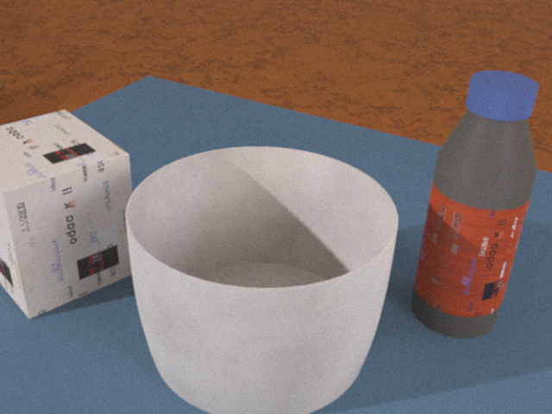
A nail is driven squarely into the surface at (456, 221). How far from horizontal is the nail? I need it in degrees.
0
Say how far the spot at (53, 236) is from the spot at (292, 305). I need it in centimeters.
15.0
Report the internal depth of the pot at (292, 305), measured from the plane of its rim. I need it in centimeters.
7.3
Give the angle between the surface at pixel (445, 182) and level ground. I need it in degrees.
90
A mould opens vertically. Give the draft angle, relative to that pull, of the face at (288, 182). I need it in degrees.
1
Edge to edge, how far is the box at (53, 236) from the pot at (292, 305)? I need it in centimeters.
2.8
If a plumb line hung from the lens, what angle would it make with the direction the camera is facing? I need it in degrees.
59
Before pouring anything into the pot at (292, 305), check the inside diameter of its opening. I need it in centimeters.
12.2
